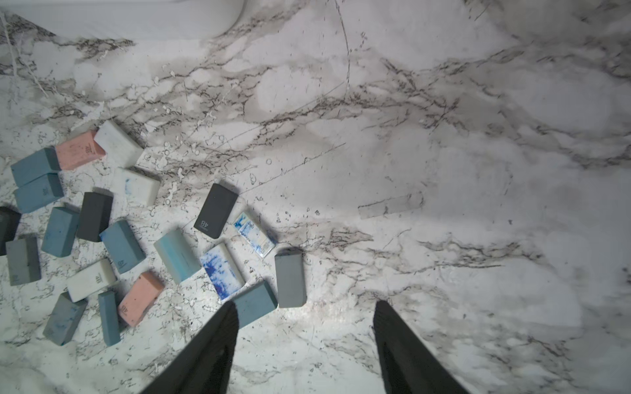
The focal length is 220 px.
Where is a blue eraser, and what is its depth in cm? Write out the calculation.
Position in the image: (256, 303)
Edges: (245, 290), (260, 317)
Size in pixels = sqrt((260 - 245)**2 + (317 - 290)**2) = 31 px
Real size ~ 2.7 cm
Distance from the camera = focal length * real size / size in pixels = 220 * 2.7 / 31 = 19.2 cm
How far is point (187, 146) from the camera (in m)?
0.227
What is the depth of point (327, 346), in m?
0.206
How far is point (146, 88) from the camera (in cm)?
23.4
